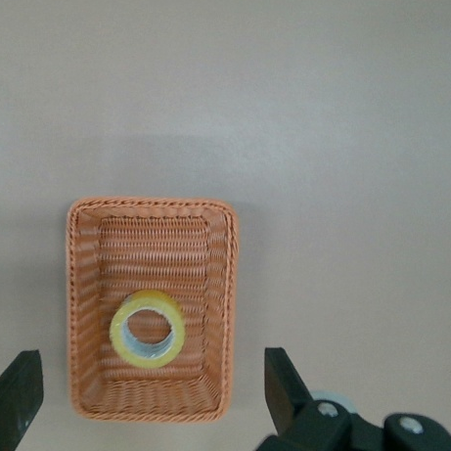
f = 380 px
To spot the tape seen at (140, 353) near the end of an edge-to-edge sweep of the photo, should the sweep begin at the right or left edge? Right
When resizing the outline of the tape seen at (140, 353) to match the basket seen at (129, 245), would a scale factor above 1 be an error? No
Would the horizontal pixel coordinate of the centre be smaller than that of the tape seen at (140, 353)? No
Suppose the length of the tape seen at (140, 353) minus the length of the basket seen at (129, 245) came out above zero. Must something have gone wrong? Yes
